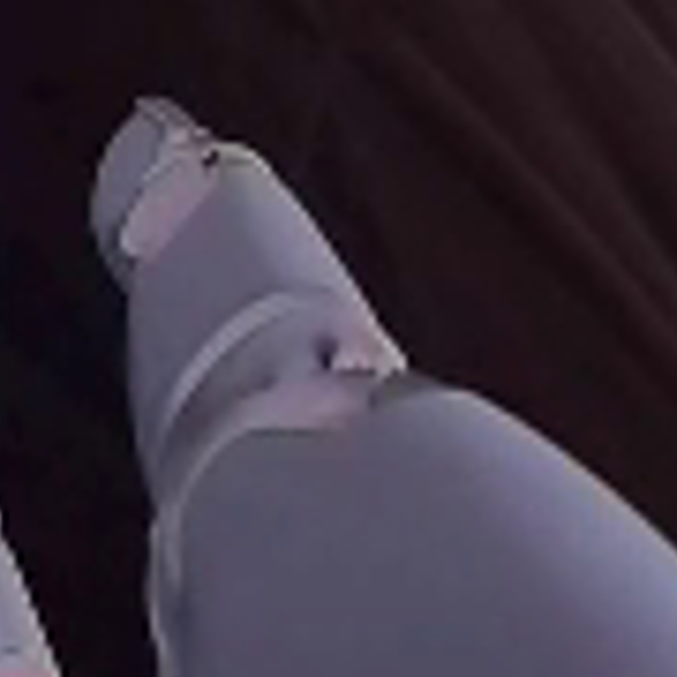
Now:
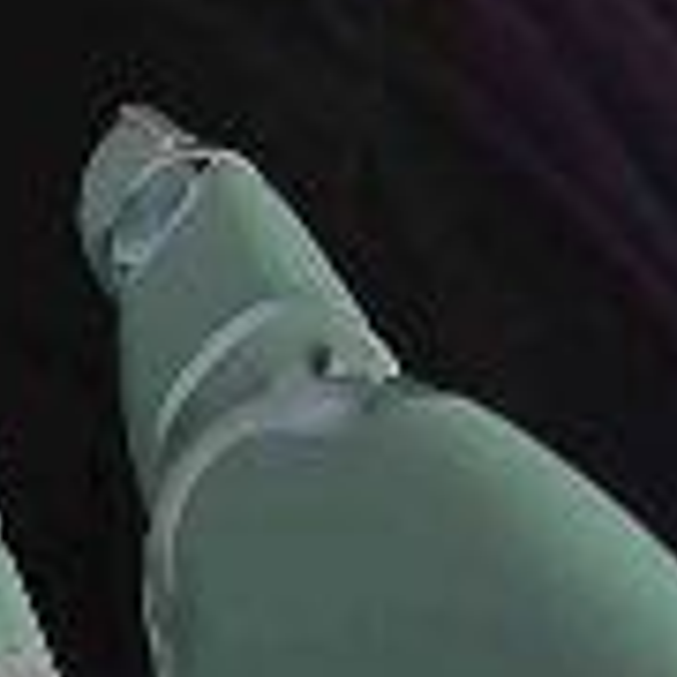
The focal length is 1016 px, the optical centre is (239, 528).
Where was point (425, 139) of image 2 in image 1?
[388, 110]
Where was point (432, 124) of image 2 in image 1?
[396, 95]
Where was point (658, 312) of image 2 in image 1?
[621, 294]
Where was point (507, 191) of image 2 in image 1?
[471, 167]
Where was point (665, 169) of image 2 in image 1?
[633, 153]
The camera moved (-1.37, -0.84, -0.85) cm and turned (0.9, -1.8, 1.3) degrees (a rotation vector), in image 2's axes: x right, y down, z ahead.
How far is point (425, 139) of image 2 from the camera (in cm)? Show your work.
In image 1: (388, 110)
Lens distortion: too large to triangulate
Estimated depth ≈ 95.1 cm
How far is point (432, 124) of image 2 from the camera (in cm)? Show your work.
In image 1: (396, 95)
Lens distortion: too large to triangulate
Estimated depth ≈ 96.8 cm
